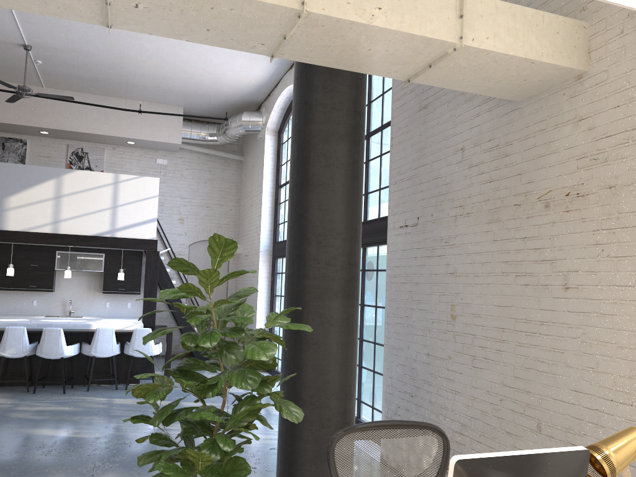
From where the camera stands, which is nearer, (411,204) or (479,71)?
(479,71)

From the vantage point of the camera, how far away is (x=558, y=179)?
3386 mm

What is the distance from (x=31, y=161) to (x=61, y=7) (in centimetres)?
1007

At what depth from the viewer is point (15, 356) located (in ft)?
25.9

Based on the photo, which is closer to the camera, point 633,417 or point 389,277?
point 633,417

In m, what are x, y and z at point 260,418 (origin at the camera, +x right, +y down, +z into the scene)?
(-0.17, 0.50, 1.61)

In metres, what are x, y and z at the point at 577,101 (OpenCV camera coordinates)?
(1.55, -0.87, 3.28)

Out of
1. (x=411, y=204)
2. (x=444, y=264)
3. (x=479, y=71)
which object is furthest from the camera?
(x=411, y=204)

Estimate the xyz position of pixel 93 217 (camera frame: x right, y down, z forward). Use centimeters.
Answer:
(-382, -50, 937)

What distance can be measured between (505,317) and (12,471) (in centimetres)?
428

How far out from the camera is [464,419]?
13.6ft

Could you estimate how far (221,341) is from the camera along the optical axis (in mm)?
1530

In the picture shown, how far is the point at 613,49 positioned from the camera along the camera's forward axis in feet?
10.0

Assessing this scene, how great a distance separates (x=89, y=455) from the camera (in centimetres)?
524

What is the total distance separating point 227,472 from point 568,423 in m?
2.48

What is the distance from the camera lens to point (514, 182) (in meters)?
3.77

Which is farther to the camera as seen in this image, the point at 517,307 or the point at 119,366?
the point at 119,366

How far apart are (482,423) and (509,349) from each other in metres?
0.62

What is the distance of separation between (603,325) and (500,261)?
0.95 meters

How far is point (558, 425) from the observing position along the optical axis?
10.7ft

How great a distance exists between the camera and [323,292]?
3610 millimetres

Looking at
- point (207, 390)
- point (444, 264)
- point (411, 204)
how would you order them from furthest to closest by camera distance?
point (411, 204), point (444, 264), point (207, 390)

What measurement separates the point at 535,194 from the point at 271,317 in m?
2.58
